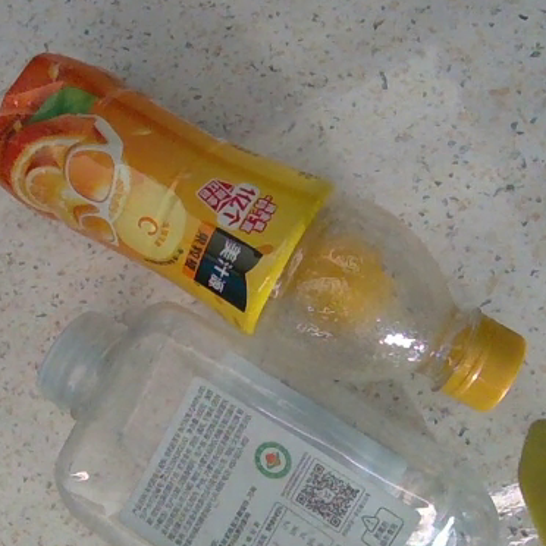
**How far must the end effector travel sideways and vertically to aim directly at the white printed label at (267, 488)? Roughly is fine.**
right by 1 cm / down by 9 cm

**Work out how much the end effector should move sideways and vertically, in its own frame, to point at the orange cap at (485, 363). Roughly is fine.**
right by 8 cm / down by 4 cm

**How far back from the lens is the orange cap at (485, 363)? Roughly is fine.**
18 cm

